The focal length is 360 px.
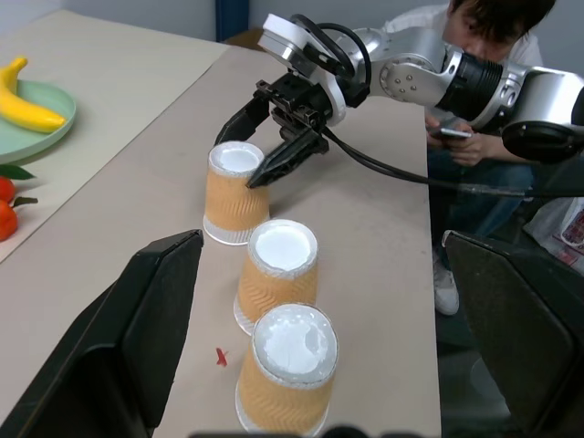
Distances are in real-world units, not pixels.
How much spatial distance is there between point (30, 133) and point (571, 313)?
551 millimetres

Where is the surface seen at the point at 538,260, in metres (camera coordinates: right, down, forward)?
(0.051, 0.008, 0.073)

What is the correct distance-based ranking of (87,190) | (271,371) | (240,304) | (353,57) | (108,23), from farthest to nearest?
(108,23), (87,190), (353,57), (240,304), (271,371)

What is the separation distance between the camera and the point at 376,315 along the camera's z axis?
322 mm

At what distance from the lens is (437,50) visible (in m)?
0.337

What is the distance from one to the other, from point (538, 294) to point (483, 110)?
33.6 centimetres

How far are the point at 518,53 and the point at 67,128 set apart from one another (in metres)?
0.989

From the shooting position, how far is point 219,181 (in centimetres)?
32.3

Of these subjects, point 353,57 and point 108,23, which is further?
point 108,23

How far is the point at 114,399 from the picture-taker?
6.1cm

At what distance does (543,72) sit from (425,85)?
0.106m

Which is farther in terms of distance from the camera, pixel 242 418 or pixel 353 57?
pixel 353 57

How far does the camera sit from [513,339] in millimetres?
72

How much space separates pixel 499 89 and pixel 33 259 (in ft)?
1.506

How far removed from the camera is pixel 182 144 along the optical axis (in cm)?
47.6

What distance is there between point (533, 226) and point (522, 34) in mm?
822

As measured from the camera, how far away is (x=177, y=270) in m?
0.083

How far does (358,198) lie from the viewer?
1.426ft

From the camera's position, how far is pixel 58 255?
33.2 cm

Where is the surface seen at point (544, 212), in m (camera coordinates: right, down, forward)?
(0.890, -0.034, 1.243)

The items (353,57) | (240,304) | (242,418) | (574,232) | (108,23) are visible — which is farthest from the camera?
(574,232)

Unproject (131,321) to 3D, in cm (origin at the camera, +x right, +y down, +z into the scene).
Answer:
(-2.7, 1.7, 6.2)

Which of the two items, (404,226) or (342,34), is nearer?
(342,34)
